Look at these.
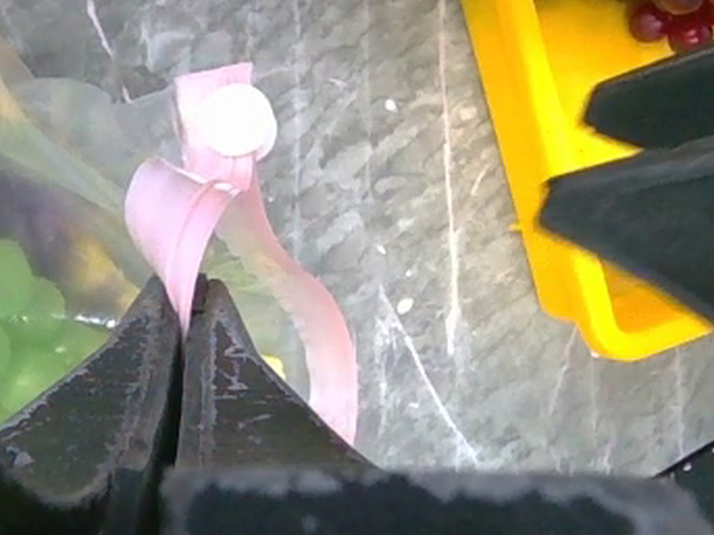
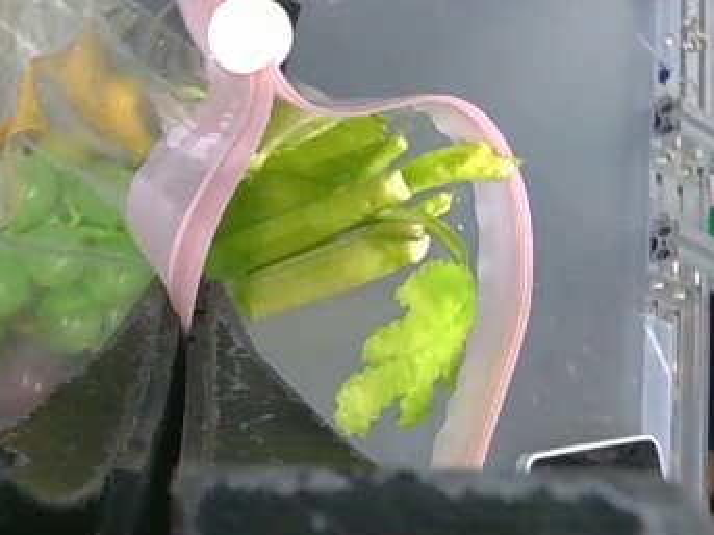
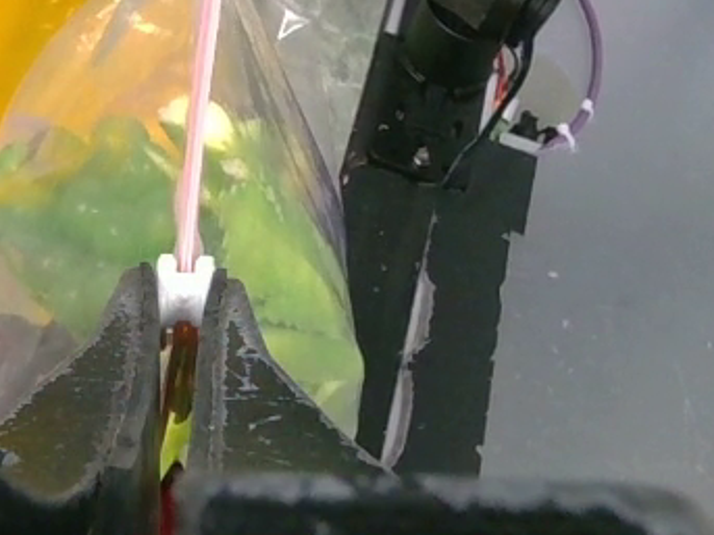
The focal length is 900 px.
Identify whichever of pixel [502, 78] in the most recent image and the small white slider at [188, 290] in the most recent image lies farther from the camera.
pixel [502, 78] in the most recent image
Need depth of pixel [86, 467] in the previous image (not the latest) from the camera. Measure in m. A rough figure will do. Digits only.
0.07
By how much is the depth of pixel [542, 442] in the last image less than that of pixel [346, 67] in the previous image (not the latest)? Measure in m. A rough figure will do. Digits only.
0.09
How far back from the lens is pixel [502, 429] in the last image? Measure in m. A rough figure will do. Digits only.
0.54
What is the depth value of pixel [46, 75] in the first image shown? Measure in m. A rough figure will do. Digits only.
0.37
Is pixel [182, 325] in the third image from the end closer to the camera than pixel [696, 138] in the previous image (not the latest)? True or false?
True.
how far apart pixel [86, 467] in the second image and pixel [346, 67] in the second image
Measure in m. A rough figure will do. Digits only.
0.58
